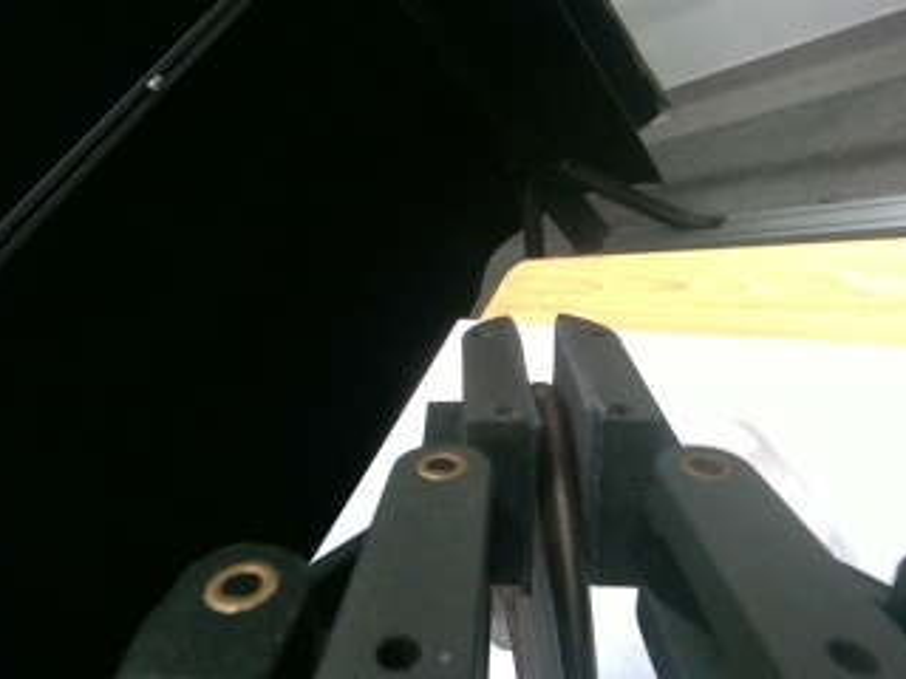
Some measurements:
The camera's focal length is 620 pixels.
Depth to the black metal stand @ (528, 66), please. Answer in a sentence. The range from the camera to the black metal stand @ (528, 66) is 132.2 centimeters.
